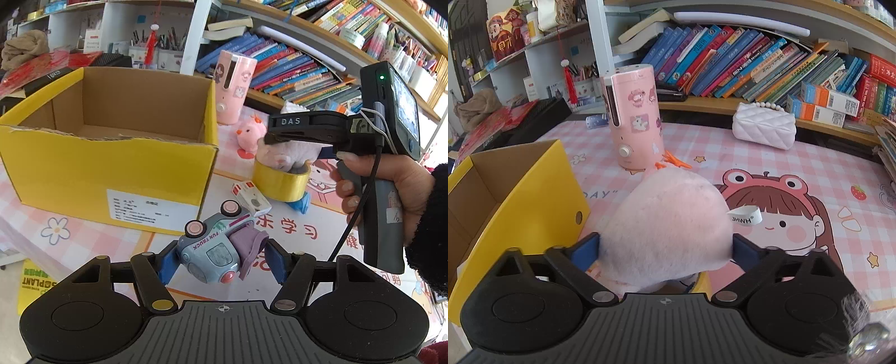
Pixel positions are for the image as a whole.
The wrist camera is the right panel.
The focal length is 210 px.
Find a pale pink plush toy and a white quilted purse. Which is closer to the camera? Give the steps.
Pale pink plush toy: pixel (669, 224), depth ≈ 10.5 cm
White quilted purse: pixel (764, 127), depth ≈ 33.2 cm
Depths: 10.5 < 33.2
Answer: pale pink plush toy
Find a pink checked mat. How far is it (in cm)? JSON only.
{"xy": [812, 173], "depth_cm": 29.5}
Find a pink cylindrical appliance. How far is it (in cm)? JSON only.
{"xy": [634, 118], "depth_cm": 28.7}
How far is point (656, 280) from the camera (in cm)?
11.0
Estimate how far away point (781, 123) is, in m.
0.324
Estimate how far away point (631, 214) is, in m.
0.113
